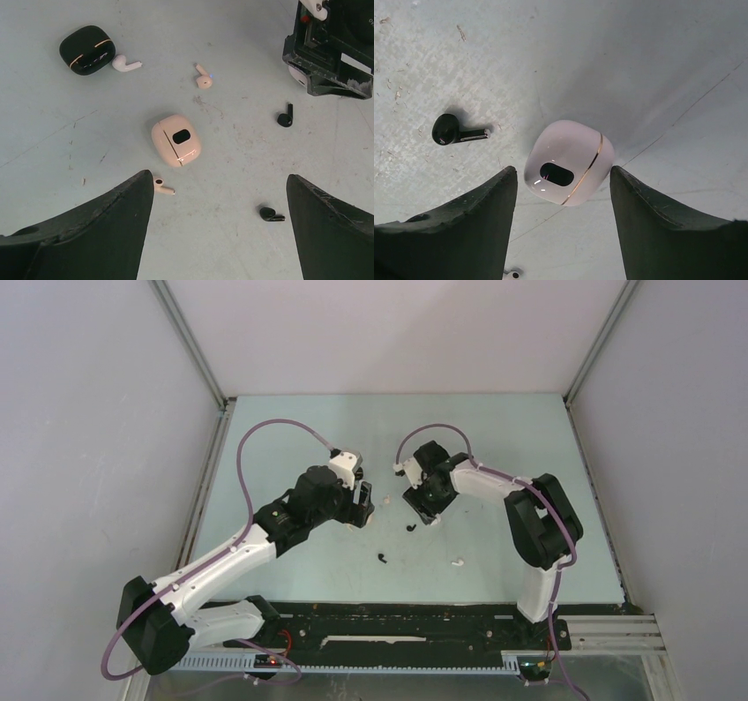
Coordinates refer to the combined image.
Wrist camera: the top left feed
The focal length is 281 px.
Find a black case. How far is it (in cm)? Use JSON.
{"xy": [87, 50], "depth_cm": 29.0}
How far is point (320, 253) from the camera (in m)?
0.101
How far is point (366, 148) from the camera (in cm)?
34.9
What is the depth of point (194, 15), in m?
0.338
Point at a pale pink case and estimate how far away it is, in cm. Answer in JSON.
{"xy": [176, 140], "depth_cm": 29.2}
